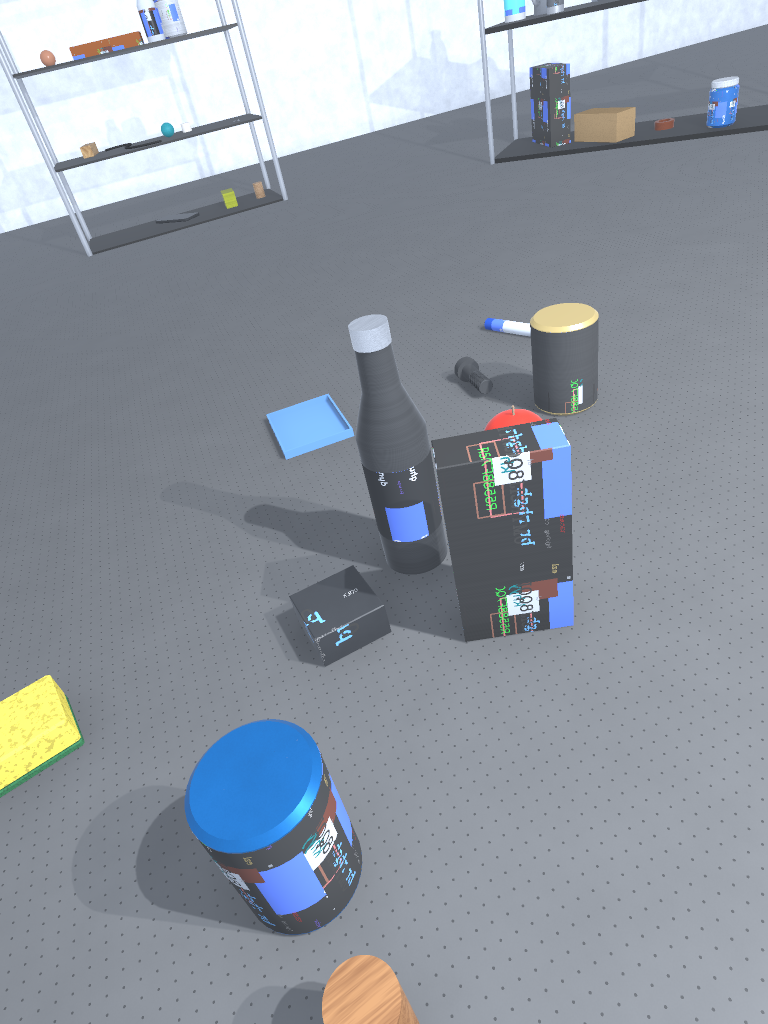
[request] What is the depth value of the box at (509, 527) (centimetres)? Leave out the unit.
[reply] 45
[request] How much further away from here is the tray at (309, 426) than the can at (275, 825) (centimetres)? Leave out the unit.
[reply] 54
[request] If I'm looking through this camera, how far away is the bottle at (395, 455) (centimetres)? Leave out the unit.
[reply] 52
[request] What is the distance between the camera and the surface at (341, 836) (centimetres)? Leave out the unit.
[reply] 36
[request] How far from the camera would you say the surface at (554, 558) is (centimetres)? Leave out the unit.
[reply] 47
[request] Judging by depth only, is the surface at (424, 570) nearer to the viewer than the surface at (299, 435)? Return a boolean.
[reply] true
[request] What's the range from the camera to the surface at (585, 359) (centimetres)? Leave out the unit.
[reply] 72
